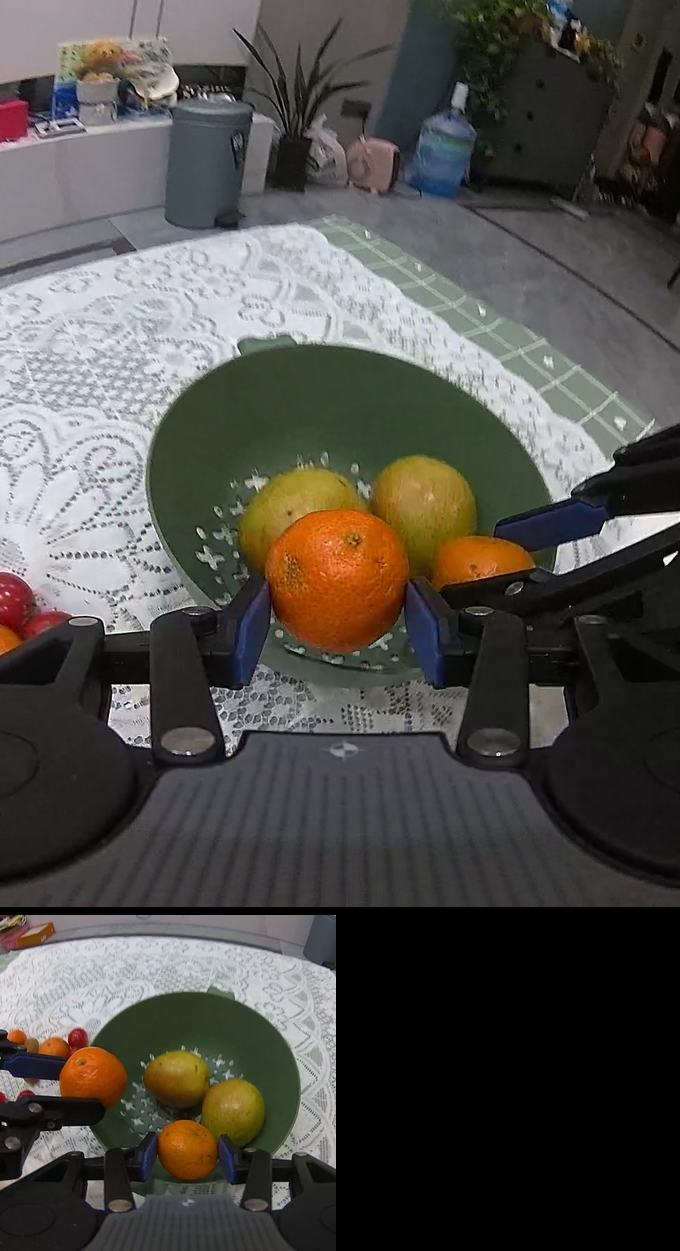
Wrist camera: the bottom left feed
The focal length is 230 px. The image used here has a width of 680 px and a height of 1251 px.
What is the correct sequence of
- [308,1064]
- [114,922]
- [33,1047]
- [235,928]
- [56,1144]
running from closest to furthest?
[56,1144]
[308,1064]
[33,1047]
[235,928]
[114,922]

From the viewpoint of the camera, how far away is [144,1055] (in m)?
0.281

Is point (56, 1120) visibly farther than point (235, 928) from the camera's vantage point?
No

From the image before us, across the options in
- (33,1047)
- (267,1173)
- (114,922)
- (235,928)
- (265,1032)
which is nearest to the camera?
(267,1173)

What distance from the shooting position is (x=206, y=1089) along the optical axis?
0.232 metres

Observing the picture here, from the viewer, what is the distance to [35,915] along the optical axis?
1439mm

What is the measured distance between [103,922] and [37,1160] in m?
1.900

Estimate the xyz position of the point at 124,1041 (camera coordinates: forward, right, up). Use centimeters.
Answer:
(25.0, -4.8, 4.6)

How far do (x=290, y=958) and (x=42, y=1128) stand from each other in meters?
0.567

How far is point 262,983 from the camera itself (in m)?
0.375

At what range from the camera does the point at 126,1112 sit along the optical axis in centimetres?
26.2

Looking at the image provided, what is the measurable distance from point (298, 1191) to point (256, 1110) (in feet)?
0.454

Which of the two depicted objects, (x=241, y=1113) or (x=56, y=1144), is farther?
(x=56, y=1144)

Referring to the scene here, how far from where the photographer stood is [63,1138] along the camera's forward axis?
254 mm

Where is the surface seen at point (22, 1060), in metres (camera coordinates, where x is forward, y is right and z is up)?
(0.134, -0.099, 0.015)

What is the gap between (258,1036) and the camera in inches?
9.13

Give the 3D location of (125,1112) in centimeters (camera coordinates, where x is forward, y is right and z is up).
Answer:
(26.0, -4.9, -3.4)

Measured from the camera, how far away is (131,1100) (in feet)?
0.887

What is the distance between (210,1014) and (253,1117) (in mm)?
127

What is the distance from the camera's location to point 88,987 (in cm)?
39.8

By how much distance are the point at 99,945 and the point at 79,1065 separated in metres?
0.500

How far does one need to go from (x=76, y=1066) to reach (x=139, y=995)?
269 mm

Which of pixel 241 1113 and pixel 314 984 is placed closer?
pixel 241 1113
